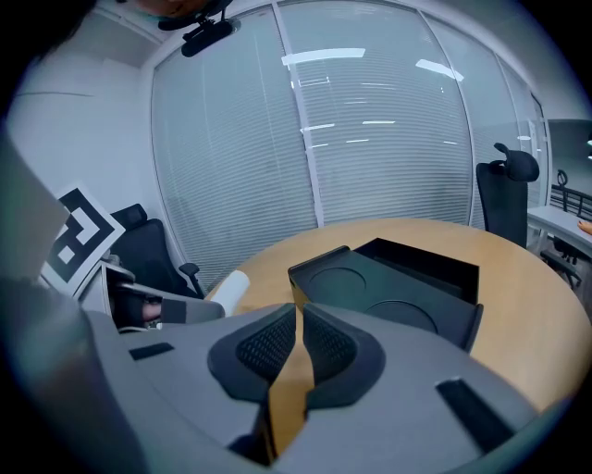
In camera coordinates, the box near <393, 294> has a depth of 147 mm.
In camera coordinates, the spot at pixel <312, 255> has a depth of 425 mm.
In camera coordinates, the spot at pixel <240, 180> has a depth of 695 mm.
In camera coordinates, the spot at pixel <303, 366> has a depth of 148 mm.
